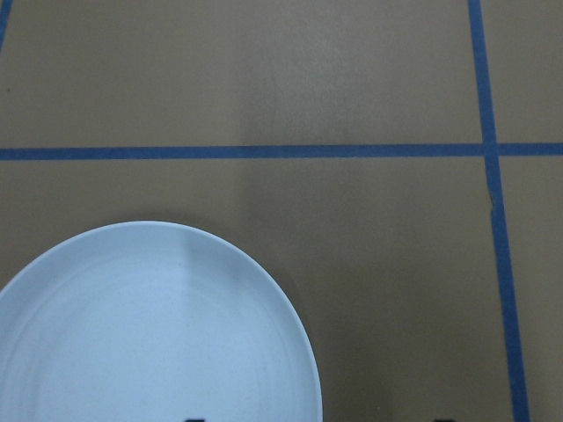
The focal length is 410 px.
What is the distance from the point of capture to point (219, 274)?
0.884 ft

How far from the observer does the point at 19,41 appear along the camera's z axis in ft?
1.122

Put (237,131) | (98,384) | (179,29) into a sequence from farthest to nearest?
(179,29), (237,131), (98,384)

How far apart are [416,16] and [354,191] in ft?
0.508

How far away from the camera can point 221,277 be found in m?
0.270

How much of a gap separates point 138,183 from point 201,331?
11.9cm

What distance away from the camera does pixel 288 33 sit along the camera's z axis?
0.328 m

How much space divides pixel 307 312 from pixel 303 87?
16.9 cm

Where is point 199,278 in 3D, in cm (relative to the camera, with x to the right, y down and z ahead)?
(-5.6, 4.6, 27.3)

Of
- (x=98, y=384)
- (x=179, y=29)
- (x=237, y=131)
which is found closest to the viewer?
(x=98, y=384)

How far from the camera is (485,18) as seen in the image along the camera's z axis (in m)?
0.320

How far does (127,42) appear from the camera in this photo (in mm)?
335

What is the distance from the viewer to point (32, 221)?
30.1cm

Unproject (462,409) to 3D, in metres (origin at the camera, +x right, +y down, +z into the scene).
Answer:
(0.113, 0.125, 0.254)

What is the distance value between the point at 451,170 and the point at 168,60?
23.5 cm

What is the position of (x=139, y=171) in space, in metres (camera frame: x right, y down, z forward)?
(-0.108, -0.028, 0.306)

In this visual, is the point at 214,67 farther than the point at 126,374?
Yes

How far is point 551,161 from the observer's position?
29.0 cm

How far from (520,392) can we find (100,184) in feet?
1.050

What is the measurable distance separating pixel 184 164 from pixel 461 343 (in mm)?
229

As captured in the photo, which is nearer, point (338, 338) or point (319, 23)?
point (338, 338)

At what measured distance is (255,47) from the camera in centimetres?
32.6

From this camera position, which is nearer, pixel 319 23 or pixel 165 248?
pixel 165 248
